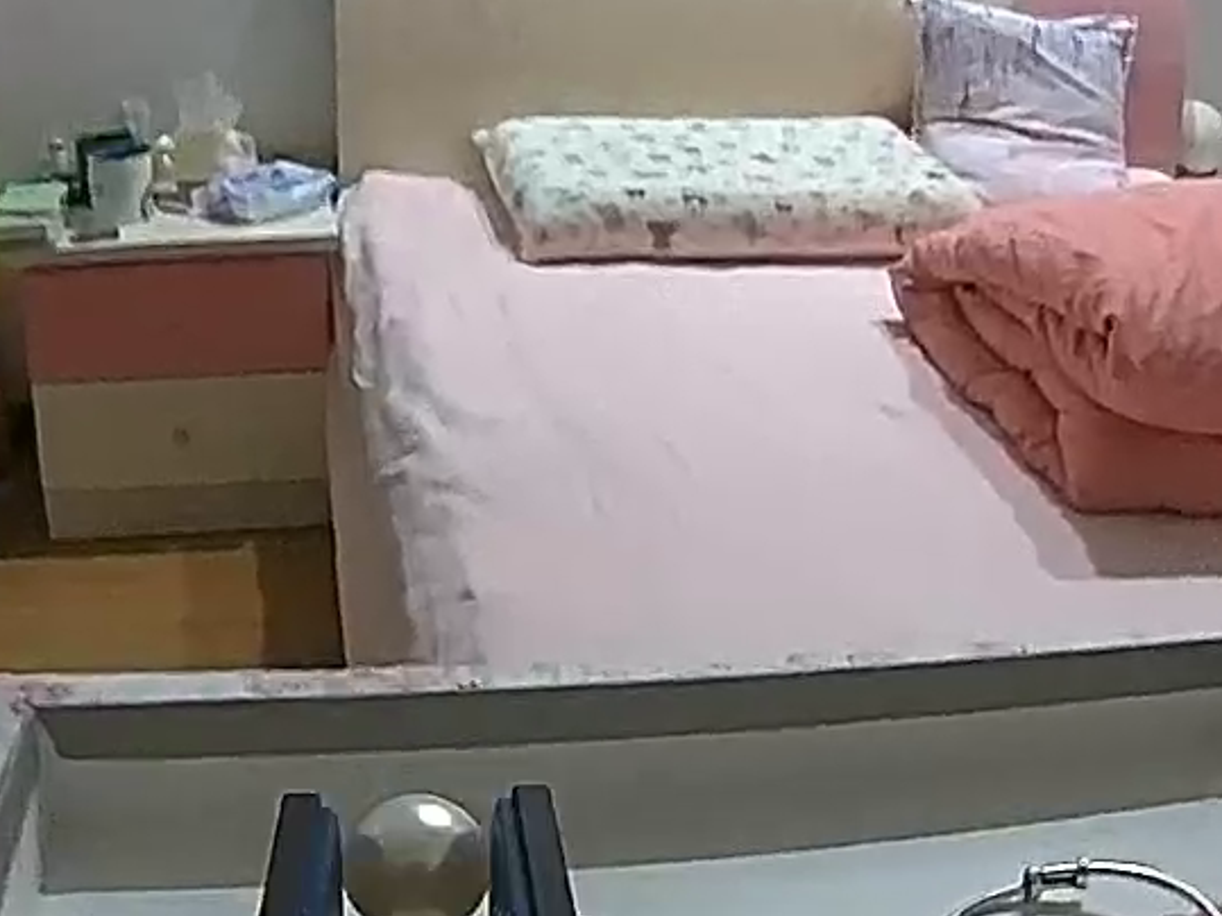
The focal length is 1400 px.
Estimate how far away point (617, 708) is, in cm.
31.5
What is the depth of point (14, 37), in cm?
206.6
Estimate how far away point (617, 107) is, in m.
2.12
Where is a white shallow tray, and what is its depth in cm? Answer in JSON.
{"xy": [778, 828], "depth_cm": 31.1}
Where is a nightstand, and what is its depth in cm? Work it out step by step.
Pixel: (173, 348)
Edge pixels: (172, 215), (194, 532)
Size in pixels = √((194 - 172)² + (532 - 215)²) = 318 px
Physical size ≈ 46.5 cm
Distance from the camera = focal length · physical size / size in pixels = 1400 · 46.5 / 318 = 204.7 cm
